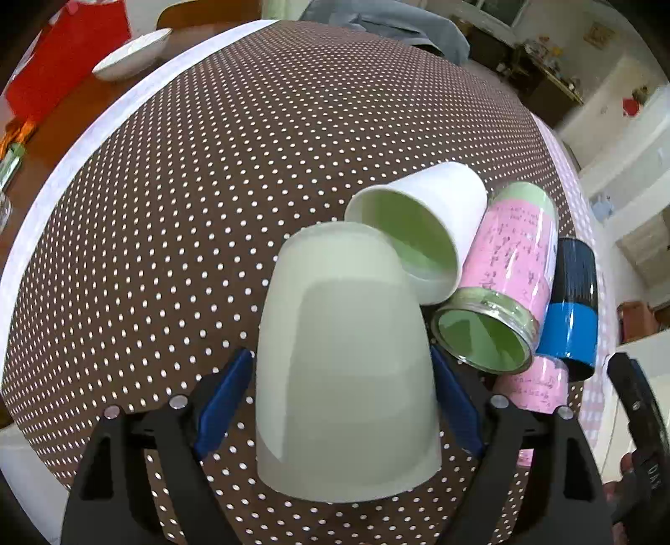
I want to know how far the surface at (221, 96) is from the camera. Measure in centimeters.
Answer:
19.2 centimetres
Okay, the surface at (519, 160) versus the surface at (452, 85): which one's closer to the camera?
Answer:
The surface at (519, 160)
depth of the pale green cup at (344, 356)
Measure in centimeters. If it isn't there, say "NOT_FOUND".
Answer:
8.1 centimetres
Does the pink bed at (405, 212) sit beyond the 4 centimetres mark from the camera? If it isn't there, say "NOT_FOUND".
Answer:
NOT_FOUND
